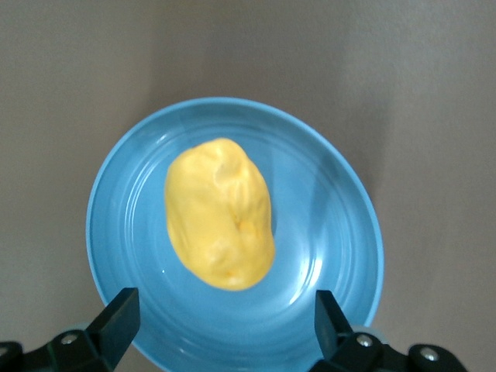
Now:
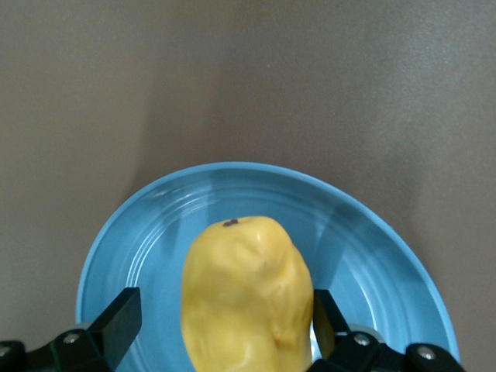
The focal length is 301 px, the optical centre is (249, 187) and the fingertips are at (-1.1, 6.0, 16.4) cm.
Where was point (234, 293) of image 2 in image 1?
[201, 190]
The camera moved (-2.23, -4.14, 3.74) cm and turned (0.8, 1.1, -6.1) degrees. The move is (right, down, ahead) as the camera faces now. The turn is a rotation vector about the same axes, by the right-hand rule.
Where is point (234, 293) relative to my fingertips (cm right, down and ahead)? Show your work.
Match in image 1: (201, 190)
Lens distortion: small
Without the rotation = (201, 190) rotated by (-0.8, -1.1, 6.1) degrees = (195, 189)
Shift in y = 189 - 293 = -104 px
Pixels from centre = 189 - 187 = 2 px
Depth = (focal length * move down - pixels from centre * move ahead) / shift = (301 * (-4.14) - 2 * 3.74) / (-104) = (-1246.14 - 7.48) / (-104) = -1253.62 / (-104) = 12.1 cm
Right of the camera = (x - centre x) * depth / focal length = (234 - 249) * 12.1 / 301 = -0.6 cm
Down from the camera = (y - centre y) * depth / focal length = (293 - 187) * 12.1 / 301 = 4.3 cm
From the fingertips = (right, down, depth) - fingertips = (-0.6, 4.3, 12.1) - (-1.1, 6.0, 16.4) = (0.5, -1.7, -4.3) cm
Between the fingers? no
